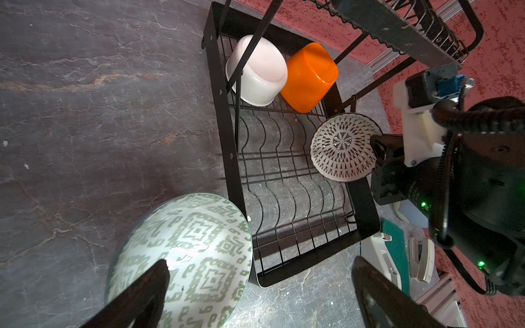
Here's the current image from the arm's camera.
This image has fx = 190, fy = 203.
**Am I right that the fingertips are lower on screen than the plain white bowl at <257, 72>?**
Yes.

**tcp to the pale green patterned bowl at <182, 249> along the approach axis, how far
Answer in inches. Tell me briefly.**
2.4 inches from the fingertips.

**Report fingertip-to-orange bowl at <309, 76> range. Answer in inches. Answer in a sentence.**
I'd put it at 12.7 inches.

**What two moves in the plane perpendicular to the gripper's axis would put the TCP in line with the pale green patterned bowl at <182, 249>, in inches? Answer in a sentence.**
Aligning the claw with the pale green patterned bowl at <182, 249> in gripper coordinates takes 2.9 inches to the left and 2.3 inches down.

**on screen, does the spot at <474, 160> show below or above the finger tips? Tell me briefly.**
In the image, the spot at <474, 160> is above the finger tips.

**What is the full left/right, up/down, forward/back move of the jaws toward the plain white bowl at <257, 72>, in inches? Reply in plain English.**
Estimate: 0.0 inches to the left, 3.0 inches up and 10.4 inches forward.

